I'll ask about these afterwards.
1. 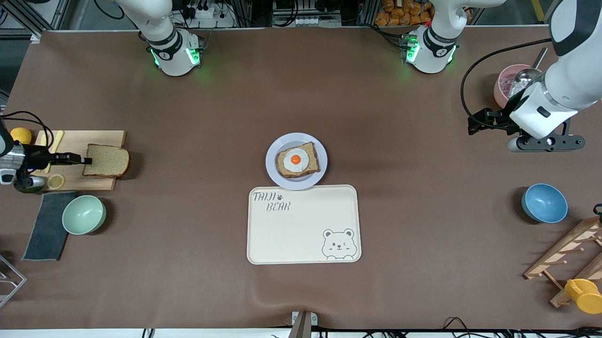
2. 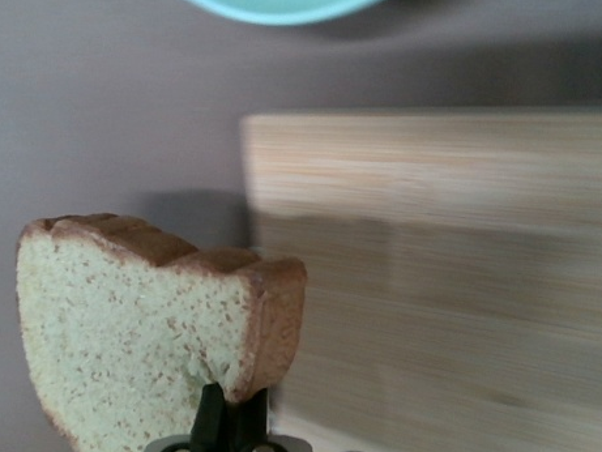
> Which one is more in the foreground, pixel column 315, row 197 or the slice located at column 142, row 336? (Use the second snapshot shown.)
slice located at column 142, row 336
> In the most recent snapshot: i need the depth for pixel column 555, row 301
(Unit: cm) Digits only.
17.5
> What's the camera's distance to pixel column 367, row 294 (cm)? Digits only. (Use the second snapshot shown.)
20.7
